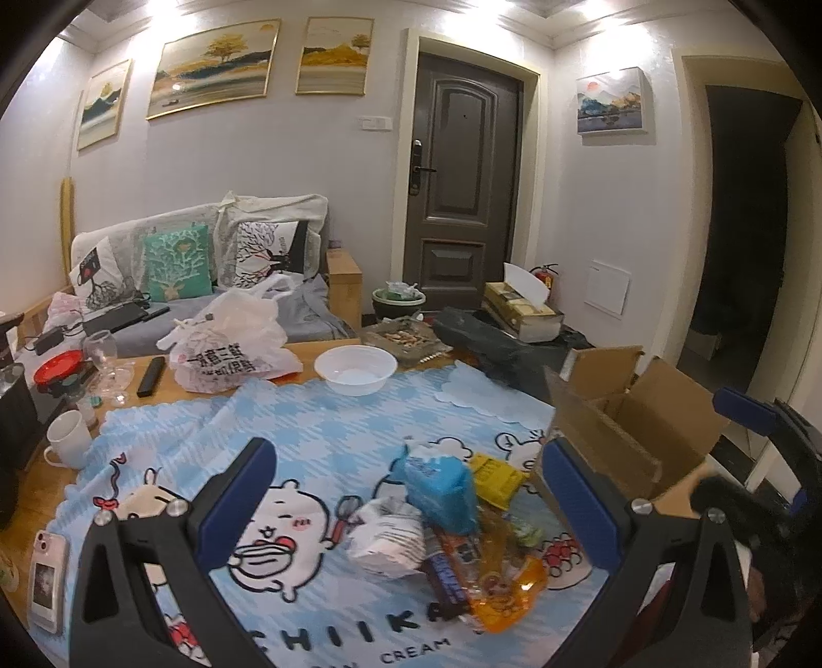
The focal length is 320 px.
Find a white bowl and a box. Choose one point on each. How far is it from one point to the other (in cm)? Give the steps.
White bowl: pixel (352, 369), depth ~ 57.2 cm
Box: pixel (535, 323), depth ~ 53.5 cm
Difference across the image ~ 34.1 cm
Depth difference = 57.2 - 53.5 = 3.7 cm
Total distance = sqrt(difference across the image**2 + depth difference**2) = sqrt(34.1**2 + 3.7**2) = 34.3 cm
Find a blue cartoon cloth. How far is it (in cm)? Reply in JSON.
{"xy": [306, 604], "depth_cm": 19.8}
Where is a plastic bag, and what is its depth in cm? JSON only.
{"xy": [232, 341], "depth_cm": 43.0}
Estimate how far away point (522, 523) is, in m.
0.284
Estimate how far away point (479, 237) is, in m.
2.186
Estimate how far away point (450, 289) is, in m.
2.296
